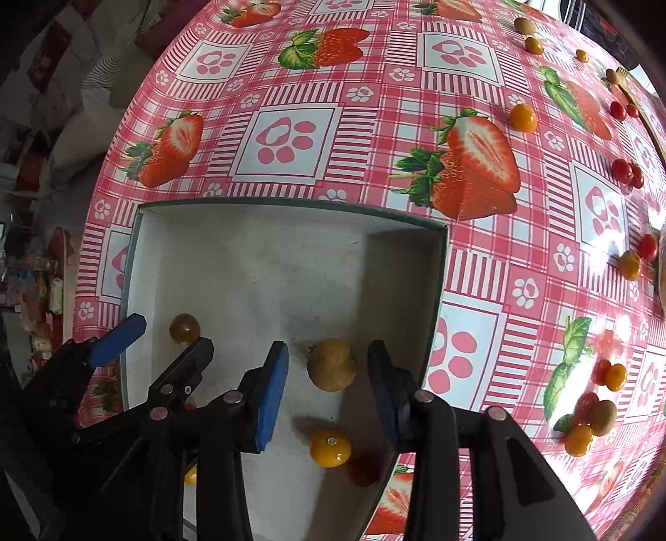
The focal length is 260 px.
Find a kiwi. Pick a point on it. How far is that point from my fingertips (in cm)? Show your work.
Where the fingertips would meet: at (328, 354), depth ≈ 12.9 cm
Kiwi: at (331, 365), depth ≈ 12.1 cm
Ahead = object depth - fingertip depth = 12.1 - 12.9 = -0.8 cm
Right of the fingertips ≈ 0.1 cm
Down from the fingertips ≈ 0.3 cm
Distance = √(ahead² + right² + down²) = √((-0.8)² + 0.1² + 0.3²) = 0.9 cm
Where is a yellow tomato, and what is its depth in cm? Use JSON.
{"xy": [329, 446], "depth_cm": 12.2}
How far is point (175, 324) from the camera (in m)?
0.150
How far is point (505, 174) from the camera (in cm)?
12.4
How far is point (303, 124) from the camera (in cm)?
16.2
